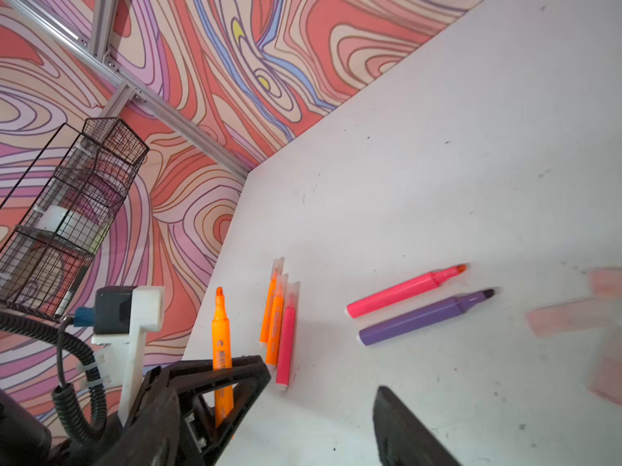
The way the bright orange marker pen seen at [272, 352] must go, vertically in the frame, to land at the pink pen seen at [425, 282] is up.
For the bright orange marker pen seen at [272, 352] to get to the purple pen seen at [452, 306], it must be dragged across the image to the right.
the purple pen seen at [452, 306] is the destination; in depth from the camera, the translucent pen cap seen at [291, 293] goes closer
